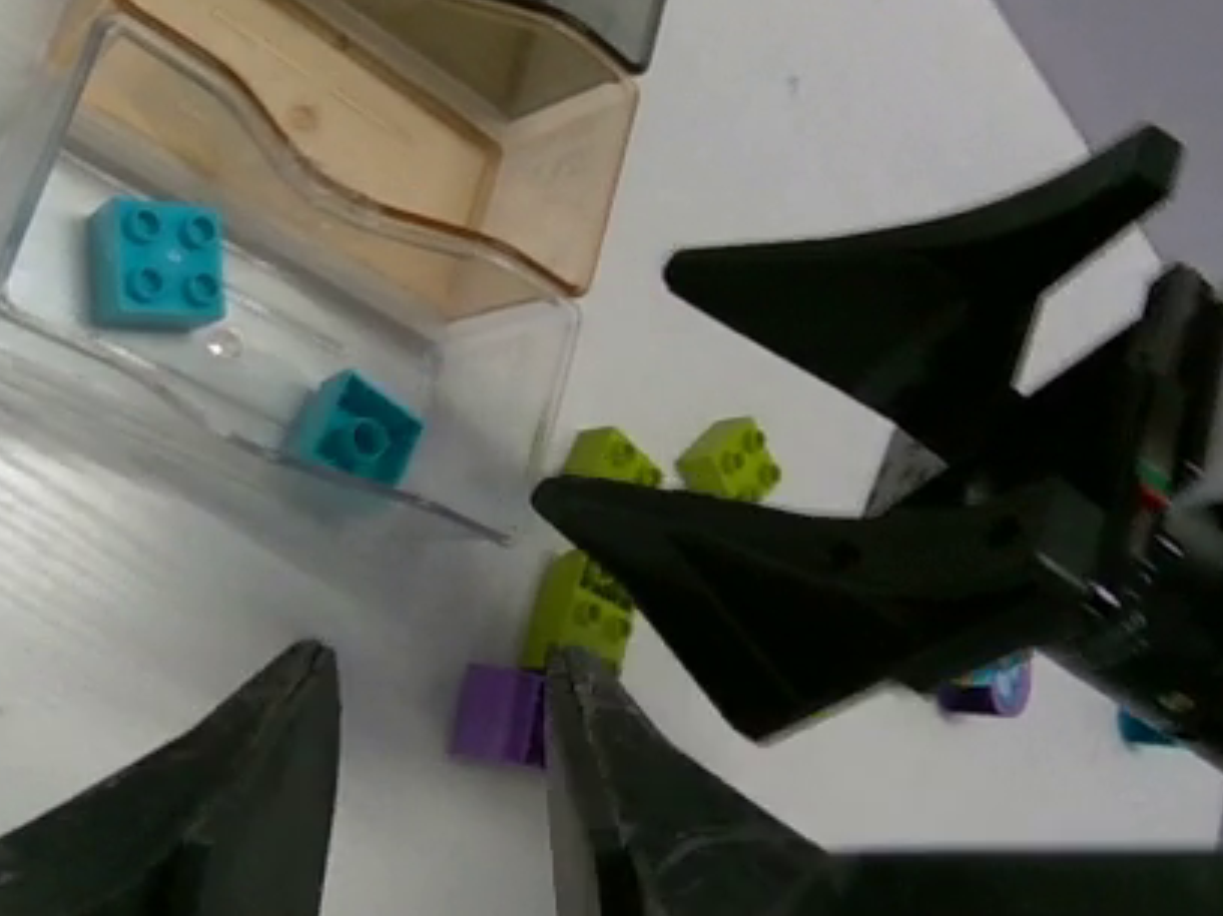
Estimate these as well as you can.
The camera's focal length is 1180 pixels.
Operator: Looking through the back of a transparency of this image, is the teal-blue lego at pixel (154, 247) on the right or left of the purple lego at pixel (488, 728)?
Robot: Right
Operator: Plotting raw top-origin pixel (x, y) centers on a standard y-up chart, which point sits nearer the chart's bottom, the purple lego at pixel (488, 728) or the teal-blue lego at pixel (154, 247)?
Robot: The teal-blue lego
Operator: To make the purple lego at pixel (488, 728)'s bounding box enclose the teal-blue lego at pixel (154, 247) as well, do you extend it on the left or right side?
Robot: Left
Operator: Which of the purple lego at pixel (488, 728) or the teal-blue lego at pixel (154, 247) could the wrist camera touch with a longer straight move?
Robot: The teal-blue lego
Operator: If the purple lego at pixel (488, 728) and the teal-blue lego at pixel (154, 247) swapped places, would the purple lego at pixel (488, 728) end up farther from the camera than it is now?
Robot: Yes
